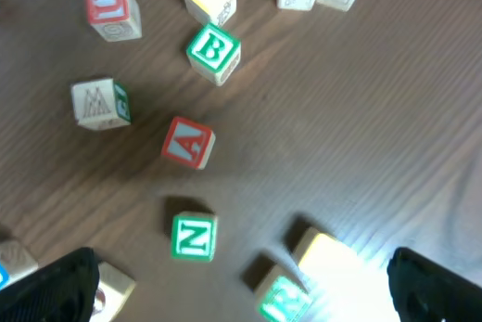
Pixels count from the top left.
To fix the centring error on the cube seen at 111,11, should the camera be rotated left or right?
left
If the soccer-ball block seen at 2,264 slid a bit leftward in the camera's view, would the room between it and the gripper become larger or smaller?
larger
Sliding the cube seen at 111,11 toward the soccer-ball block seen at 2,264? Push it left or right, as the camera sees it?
left
